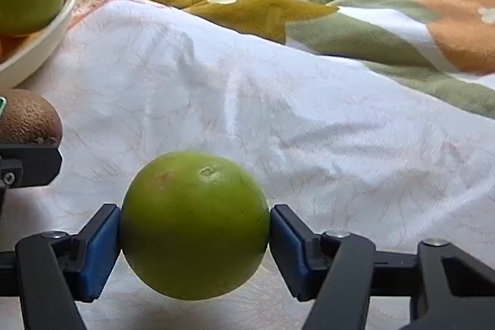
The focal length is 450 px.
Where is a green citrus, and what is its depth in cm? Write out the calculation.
Location: (196, 224)
Opposite edges: (121, 221), (269, 231)
Size in the image = √((269 - 121)² + (231 - 221)²) = 148 px
Actual size ≈ 4.3 cm
Distance = focal length · actual size / size in the image = 450 · 4.3 / 148 = 13.1 cm
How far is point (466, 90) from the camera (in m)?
0.484
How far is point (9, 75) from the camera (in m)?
0.257
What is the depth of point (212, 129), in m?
0.240
